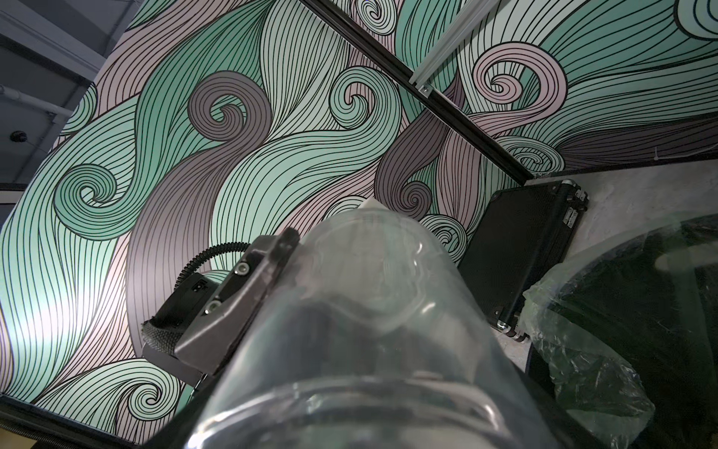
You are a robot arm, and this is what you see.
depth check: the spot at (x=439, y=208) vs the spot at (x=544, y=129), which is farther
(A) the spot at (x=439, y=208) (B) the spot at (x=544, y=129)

A

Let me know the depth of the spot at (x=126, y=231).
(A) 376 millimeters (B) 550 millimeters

B

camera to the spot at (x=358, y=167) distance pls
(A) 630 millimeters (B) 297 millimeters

A

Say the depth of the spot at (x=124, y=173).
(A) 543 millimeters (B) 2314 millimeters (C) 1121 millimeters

A

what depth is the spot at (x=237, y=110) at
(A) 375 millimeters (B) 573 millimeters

B

